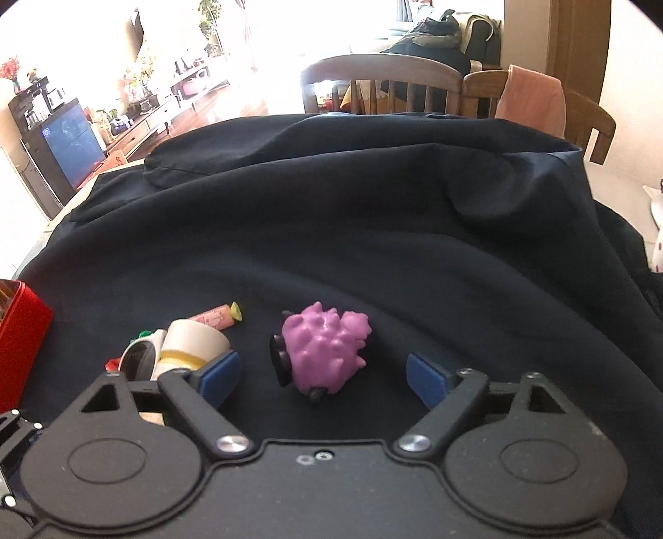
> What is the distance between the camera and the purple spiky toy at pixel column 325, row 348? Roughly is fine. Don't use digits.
Six inches.
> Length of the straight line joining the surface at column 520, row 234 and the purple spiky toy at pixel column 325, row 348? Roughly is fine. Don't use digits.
Seven inches.
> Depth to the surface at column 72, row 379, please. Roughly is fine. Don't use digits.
Eight inches.
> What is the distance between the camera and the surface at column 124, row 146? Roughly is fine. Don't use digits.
Seventy-nine inches.
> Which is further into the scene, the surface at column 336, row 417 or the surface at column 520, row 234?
The surface at column 520, row 234.
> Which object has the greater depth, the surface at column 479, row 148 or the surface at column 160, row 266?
The surface at column 160, row 266.
